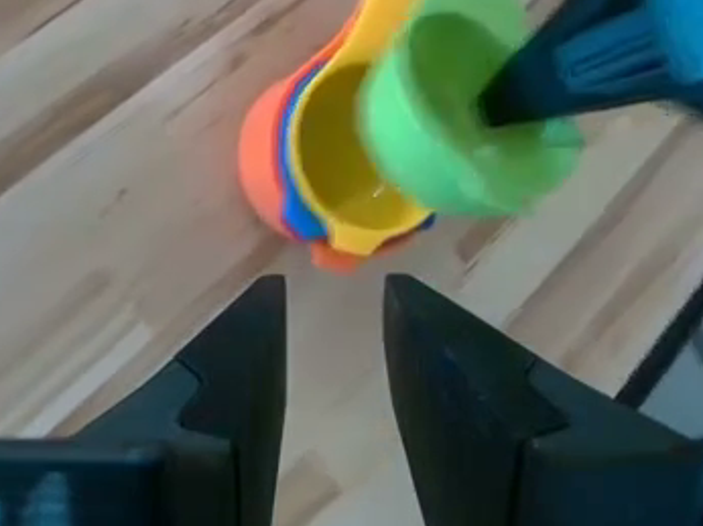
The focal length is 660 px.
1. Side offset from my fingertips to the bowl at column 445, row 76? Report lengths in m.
Right: 0.044 metres.
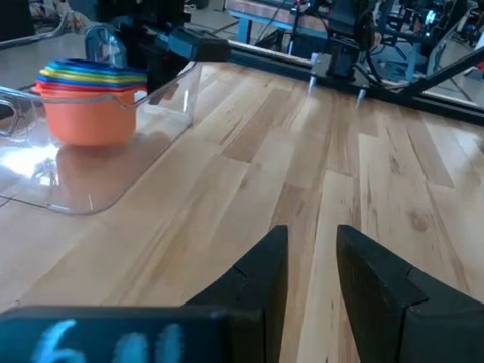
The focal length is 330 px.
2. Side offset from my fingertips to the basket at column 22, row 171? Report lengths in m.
Left: 0.255 metres.
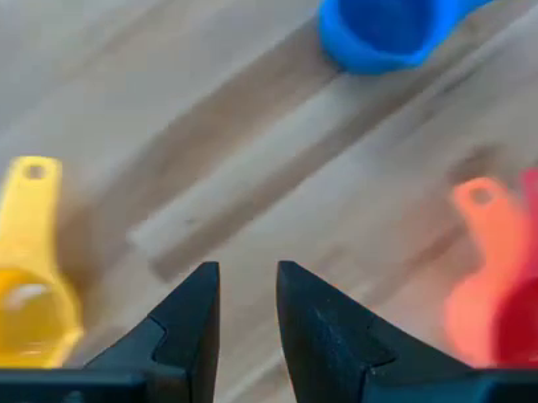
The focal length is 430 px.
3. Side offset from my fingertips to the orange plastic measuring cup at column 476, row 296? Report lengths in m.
Right: 0.157 metres.
